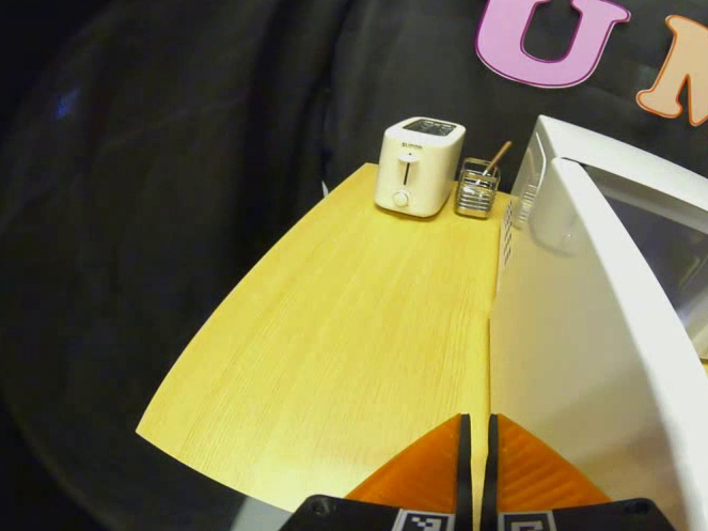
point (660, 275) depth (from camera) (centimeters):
37.8
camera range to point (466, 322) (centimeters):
40.6
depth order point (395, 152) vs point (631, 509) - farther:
point (395, 152)
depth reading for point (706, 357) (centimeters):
28.3
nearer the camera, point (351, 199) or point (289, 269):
point (289, 269)
